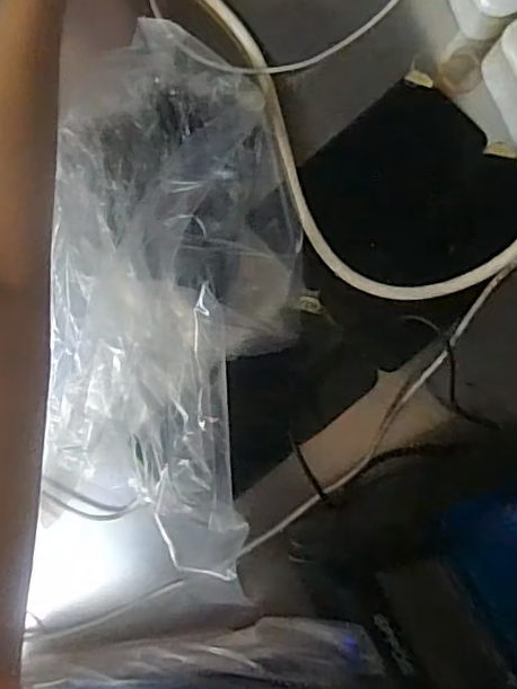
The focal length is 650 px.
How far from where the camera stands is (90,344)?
45.8 centimetres

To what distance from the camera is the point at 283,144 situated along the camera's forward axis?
454 millimetres

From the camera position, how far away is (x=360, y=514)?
469 mm

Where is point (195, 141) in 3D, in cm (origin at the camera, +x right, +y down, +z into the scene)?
(-4.4, -14.0, 42.8)

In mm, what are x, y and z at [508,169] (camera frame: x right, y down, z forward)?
(169, -126, 480)

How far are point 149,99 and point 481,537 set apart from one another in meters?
0.343

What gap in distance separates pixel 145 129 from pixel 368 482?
285mm

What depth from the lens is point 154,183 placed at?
1.374ft

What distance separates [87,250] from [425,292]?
236mm

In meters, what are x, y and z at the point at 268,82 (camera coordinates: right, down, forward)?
(0.005, -0.194, 0.465)

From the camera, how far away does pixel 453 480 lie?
450 mm

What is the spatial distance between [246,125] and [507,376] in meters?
0.252

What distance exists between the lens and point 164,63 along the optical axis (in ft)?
1.449

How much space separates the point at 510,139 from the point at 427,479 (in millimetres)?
242

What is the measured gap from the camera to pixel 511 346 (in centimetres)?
49.5

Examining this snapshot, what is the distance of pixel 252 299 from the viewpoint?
17.87 inches

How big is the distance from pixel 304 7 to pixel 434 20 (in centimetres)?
10.4

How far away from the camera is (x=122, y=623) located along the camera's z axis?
0.475m
